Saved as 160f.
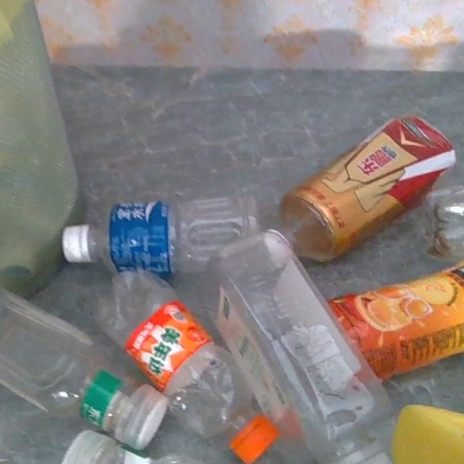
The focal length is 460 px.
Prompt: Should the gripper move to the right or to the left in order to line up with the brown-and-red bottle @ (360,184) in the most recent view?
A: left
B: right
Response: B

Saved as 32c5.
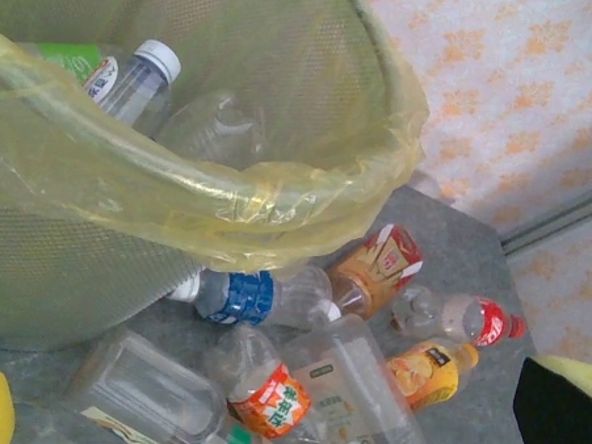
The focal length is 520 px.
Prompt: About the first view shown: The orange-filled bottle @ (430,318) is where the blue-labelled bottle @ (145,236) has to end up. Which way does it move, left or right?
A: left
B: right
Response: B

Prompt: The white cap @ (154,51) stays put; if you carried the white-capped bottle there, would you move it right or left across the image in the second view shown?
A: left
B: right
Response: A

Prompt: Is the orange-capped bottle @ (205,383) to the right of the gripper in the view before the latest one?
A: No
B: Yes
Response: B

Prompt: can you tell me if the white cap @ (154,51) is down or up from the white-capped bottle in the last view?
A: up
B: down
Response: A

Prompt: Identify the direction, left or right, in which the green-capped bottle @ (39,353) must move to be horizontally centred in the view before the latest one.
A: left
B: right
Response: B

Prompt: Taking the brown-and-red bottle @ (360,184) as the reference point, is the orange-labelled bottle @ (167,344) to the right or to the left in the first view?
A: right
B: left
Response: B

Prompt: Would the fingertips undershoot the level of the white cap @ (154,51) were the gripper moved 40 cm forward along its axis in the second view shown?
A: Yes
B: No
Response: B

